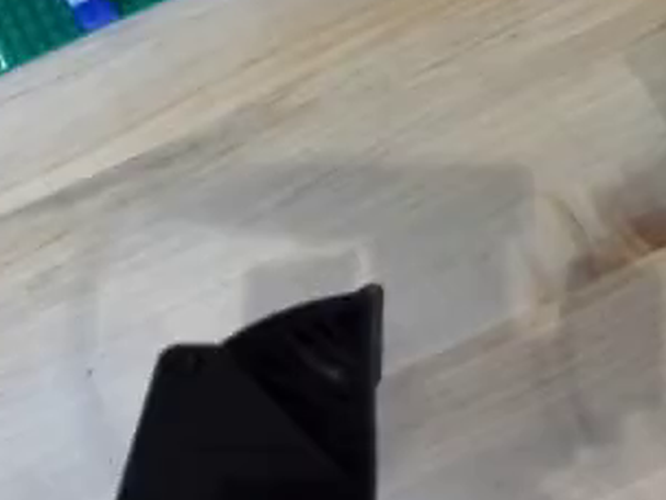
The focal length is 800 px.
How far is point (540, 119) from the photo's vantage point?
0.361 m

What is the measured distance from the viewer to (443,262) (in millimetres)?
359

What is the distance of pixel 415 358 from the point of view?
357mm

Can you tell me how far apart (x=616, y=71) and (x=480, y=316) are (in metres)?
0.129

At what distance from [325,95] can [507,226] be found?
0.334 ft

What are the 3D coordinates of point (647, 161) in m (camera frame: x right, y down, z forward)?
(0.145, -0.041, 0.359)

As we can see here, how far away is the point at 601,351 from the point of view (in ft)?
1.167

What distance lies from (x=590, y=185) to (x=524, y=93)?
52 mm

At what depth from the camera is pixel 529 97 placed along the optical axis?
0.361 meters

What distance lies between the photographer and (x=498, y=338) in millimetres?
357

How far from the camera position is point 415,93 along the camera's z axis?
362mm

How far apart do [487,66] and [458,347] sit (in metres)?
0.128

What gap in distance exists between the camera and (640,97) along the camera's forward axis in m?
0.360

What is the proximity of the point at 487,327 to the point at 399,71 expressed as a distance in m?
0.123

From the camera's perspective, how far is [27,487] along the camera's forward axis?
14.11 inches

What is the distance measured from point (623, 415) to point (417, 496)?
0.330ft

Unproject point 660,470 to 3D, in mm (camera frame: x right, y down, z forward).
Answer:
(150, 100, 353)

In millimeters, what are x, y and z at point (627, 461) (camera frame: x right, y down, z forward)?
(134, 96, 354)
